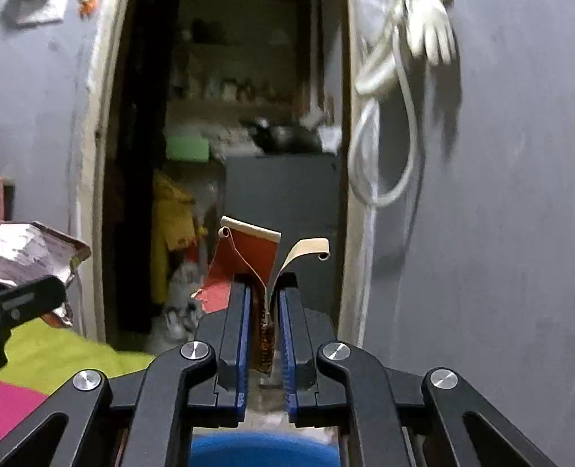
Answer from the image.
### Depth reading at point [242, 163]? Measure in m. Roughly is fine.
Approx. 1.2 m.

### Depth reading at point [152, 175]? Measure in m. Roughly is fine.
Approx. 1.5 m.

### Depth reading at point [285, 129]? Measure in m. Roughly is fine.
Approx. 1.4 m.

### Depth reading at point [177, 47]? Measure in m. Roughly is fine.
Approx. 1.9 m.

